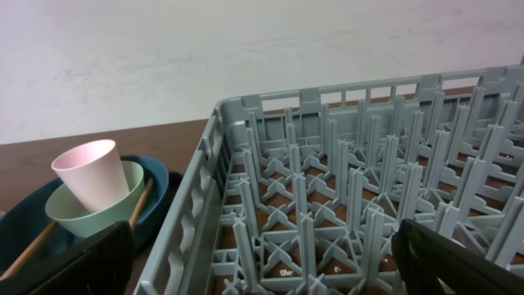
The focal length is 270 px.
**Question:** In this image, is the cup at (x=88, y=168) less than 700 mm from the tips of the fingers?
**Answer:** yes

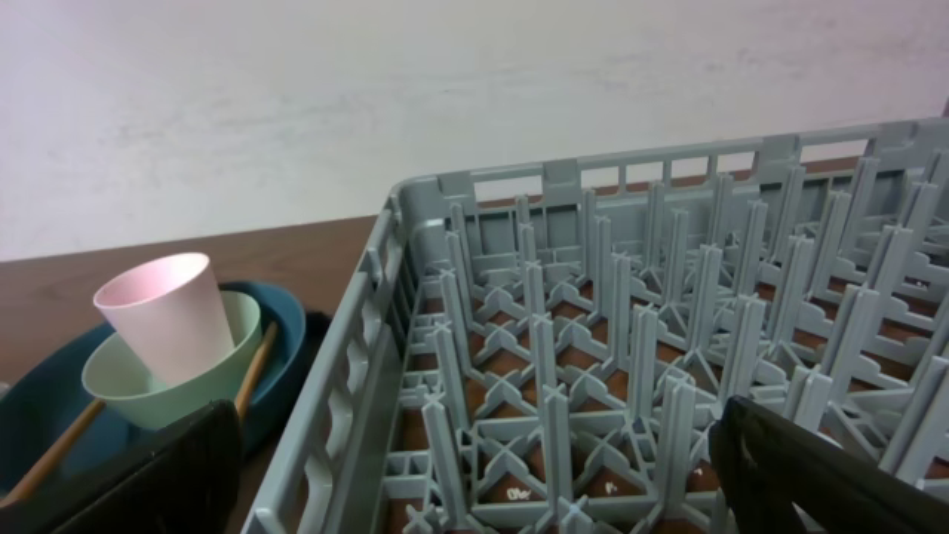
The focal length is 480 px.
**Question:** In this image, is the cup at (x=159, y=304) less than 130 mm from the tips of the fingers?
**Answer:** no

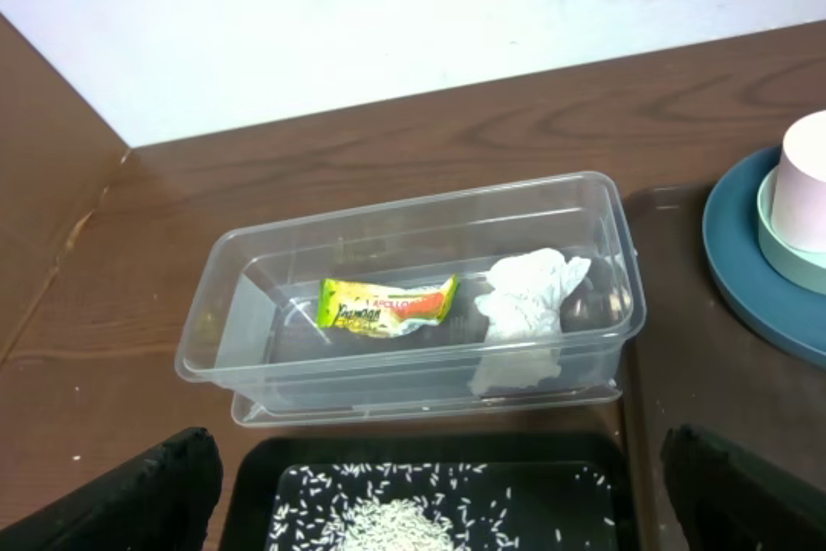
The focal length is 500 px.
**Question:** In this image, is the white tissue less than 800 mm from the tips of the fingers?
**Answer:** yes

